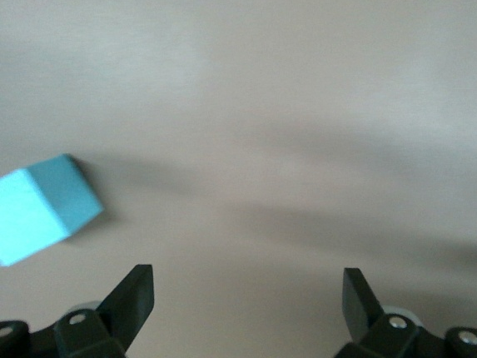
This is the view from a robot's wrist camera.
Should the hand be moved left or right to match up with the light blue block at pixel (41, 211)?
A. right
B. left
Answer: B.
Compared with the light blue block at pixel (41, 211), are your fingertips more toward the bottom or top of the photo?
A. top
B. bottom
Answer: B.
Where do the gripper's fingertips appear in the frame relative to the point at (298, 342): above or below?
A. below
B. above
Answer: B.
